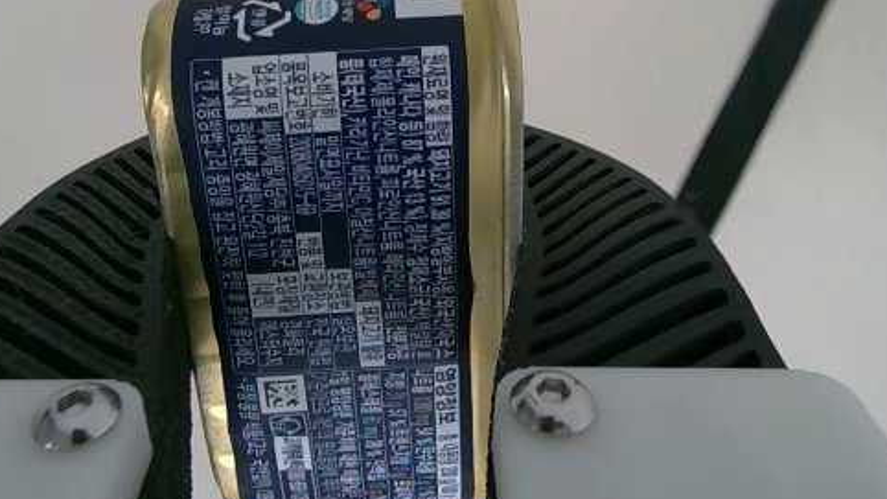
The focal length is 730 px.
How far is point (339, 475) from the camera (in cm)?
10.6
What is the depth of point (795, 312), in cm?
27.4
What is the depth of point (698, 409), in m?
0.063
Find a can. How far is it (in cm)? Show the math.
Location: (334, 111)
Endpoints: (177, 254), (520, 220)
Size in the image = √((520 - 177)² + (254 - 220)²) = 345 px
Physical size ≈ 4.5 cm
Depth = focal length × physical size / size in the image = 730 × 4.5 / 345 = 9.5 cm
